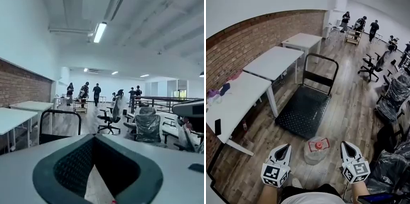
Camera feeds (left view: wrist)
Depth reading at the spot at pixel column 141, row 57? Give it in m. No need to be exact. Reply in plain English.
The depth of the spot at pixel column 141, row 57 is 4.6 metres.
Who's closer to the camera, the spot at pixel column 38, row 33 or the spot at pixel column 98, row 57? Reply in plain English.
Of the spot at pixel column 98, row 57 and the spot at pixel column 38, row 33, the one nearer the lens is the spot at pixel column 38, row 33.
How far does the spot at pixel column 103, row 82 lie from the point of view of this shot? Give it in m. No need to be exact. Reply in plain English.
Along the camera's viewing axis, the spot at pixel column 103, row 82 is 5.1 metres out.
